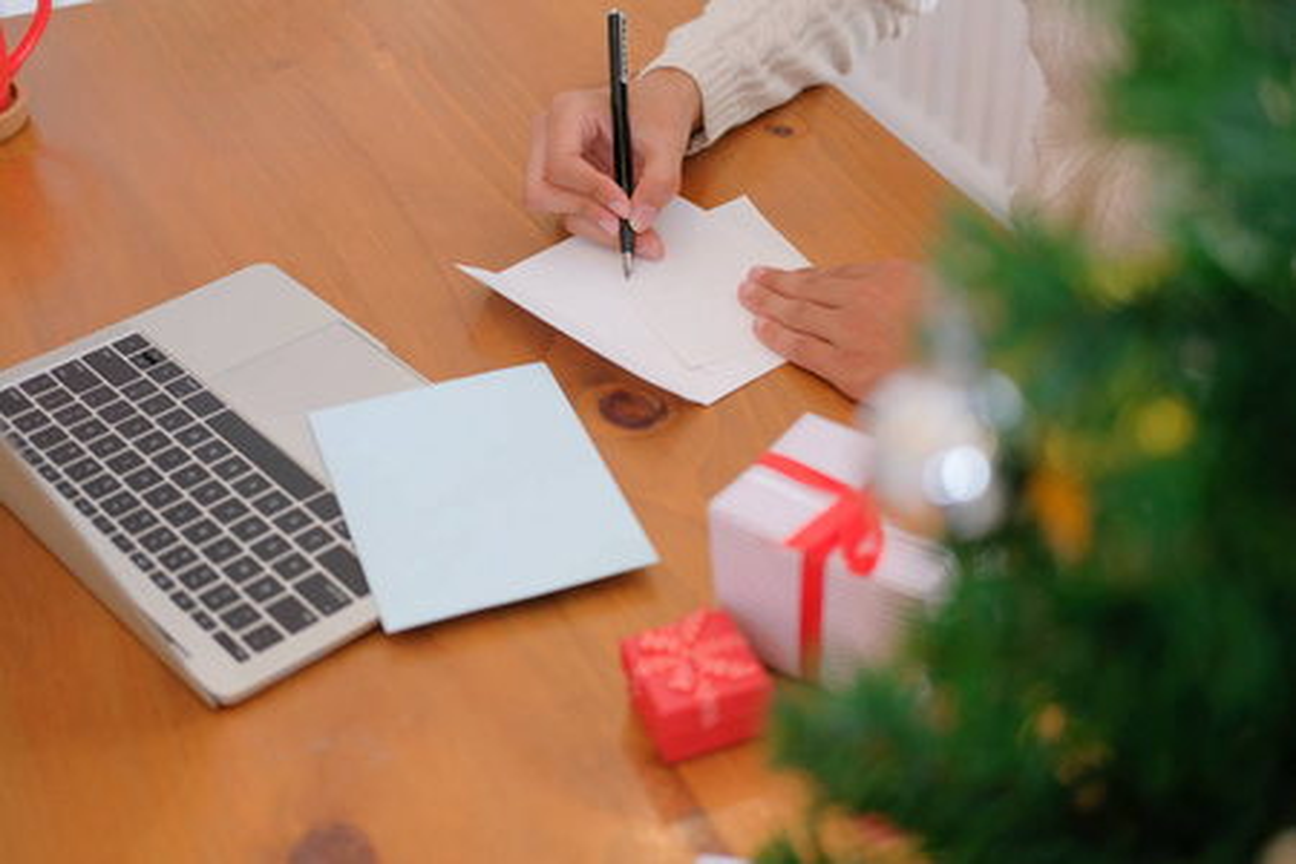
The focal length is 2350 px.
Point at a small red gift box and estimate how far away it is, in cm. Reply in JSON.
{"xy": [695, 684], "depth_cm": 109.5}
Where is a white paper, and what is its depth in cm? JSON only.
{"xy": [660, 298], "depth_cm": 138.9}
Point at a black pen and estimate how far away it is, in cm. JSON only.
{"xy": [620, 122], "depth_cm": 143.4}
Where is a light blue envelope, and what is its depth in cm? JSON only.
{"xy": [476, 496], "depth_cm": 123.7}
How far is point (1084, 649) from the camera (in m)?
0.73
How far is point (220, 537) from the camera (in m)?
1.22
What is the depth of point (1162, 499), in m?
0.69
